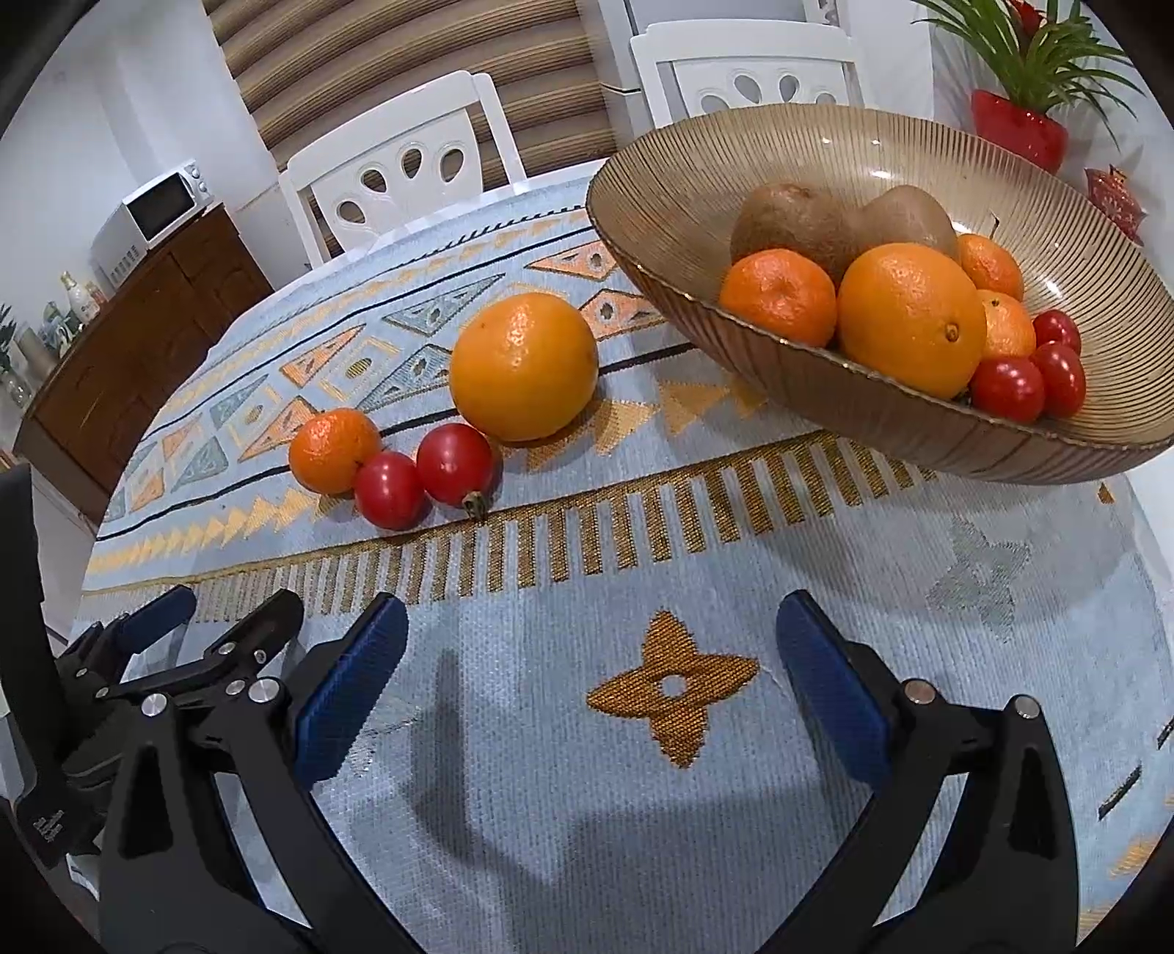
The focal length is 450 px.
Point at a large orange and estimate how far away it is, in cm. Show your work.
Position in the image: (523, 369)
Edge pixels: (451, 392), (595, 344)
Size in pixels = sqrt((595 - 451)^2 + (392 - 344)^2) = 152 px
Physical size ≈ 5.3 cm
Depth = focal length * physical size / size in pixels = 450 * 5.3 / 152 = 15.7 cm
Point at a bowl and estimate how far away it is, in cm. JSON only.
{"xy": [666, 200], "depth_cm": 19.1}
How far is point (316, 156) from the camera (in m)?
0.475
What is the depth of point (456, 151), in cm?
54.2
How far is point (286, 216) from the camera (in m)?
1.361
